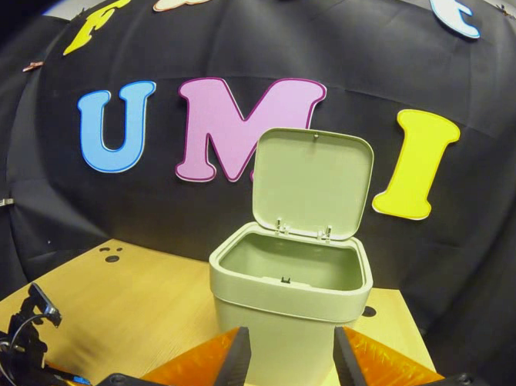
narrower than 8.6 centimeters, the lid located at 311,162? Yes or no? no
